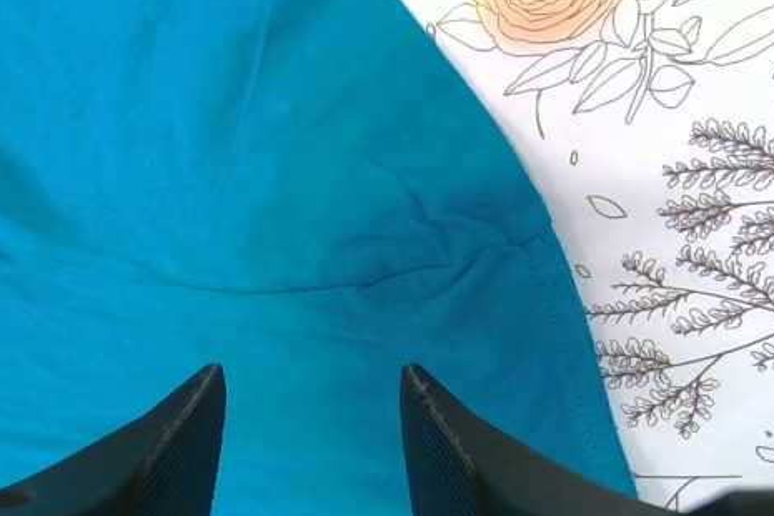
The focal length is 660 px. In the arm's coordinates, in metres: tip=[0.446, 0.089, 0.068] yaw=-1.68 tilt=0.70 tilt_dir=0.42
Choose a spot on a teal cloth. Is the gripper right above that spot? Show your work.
Teal cloth: pixel (192, 148)
Going straight down, the gripper lands at: (382, 312)
Offset right in the image ≈ -0.062 m
Offset up in the image ≈ 0.046 m
Image right, in the arm's axes = (cos(yaw), sin(yaw)) = (cos(-1.68), sin(-1.68)) = (-0.109, -0.994)
Image up, in the arm's axes = (-sin(yaw), cos(yaw)) = (0.994, -0.109)
Move = offset right × image right + offset up × image up = -0.062 × (-0.109, -0.994) + 0.046 × (0.994, -0.109) = (0.052, 0.057) m
Goal = tip + move = (0.446, 0.089) + (0.052, 0.057) = (0.498, 0.146) m
Distance to move = √(0.052² + 0.057²) = 0.077 m
Lined up (within 0.02 m)? 0.077 ≥ 0.02, so no
